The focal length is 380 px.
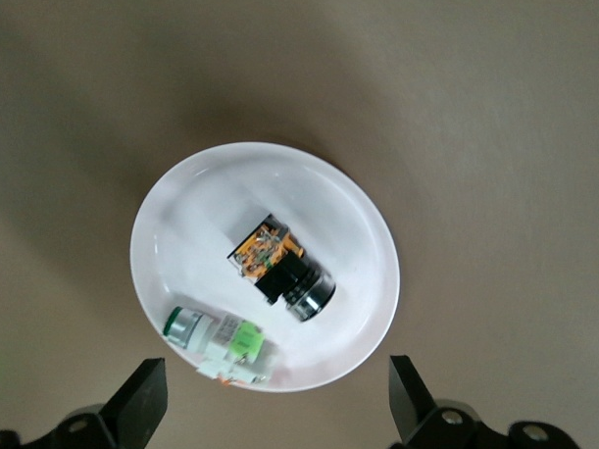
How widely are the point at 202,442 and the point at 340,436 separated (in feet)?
0.411

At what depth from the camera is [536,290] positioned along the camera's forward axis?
24.9 cm

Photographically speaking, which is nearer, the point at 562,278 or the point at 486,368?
the point at 562,278

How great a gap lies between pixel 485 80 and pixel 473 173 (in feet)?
0.174

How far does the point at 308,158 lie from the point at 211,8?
10.5 centimetres

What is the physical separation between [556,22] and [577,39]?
0.015 metres

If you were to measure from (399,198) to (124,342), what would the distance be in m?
0.248

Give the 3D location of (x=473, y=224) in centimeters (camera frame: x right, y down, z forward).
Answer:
(11.1, 0.0, 24.1)

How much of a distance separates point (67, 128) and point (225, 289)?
15.7cm

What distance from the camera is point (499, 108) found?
0.217m

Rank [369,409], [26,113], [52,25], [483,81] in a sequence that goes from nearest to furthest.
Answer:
[483,81] → [52,25] → [26,113] → [369,409]

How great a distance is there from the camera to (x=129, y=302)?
300 millimetres

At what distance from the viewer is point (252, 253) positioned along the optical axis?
23.8cm

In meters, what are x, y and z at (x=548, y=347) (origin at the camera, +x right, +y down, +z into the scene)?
(0.173, 0.086, 0.260)

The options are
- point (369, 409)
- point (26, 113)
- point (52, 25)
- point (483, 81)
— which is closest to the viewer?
point (483, 81)

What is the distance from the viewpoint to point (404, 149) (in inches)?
9.15

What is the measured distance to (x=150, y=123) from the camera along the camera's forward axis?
25.0cm

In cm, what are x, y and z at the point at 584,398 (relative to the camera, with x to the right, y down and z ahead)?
(20.5, 12.5, 26.9)

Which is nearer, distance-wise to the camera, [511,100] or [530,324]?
[511,100]

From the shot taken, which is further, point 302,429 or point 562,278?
point 302,429

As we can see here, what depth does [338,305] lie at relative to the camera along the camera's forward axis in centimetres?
27.1

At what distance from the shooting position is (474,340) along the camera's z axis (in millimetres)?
267

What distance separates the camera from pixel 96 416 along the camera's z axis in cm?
11.0
